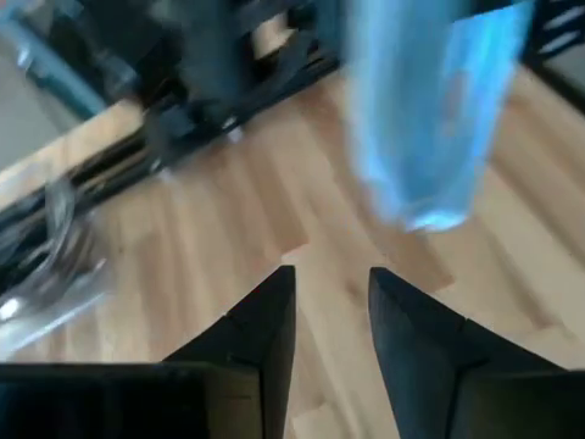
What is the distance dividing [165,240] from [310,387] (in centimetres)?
24.8

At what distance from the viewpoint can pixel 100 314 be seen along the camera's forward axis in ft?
1.495

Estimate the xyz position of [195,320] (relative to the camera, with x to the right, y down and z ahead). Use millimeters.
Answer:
(-99, 104, 408)

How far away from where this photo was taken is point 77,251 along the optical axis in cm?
45.6

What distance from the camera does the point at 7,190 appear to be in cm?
62.5

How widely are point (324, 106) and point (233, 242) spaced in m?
0.204

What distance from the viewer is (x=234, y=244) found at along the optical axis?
43.8cm

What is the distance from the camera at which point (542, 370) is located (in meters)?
0.056

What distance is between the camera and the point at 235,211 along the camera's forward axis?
460mm

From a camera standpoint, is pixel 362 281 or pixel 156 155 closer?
pixel 362 281

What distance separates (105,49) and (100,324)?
0.960 ft

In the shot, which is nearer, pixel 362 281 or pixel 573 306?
pixel 573 306

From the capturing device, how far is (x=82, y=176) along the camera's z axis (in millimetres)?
572

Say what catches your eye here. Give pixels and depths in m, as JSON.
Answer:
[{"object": "pale coil", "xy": [65, 250], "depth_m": 0.440}]

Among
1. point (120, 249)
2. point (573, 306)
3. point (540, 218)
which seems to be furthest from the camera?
point (120, 249)

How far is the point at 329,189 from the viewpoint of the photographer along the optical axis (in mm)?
429

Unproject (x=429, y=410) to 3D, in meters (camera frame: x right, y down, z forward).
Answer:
(0.025, 0.035, 0.071)

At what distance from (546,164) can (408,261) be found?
0.516 ft
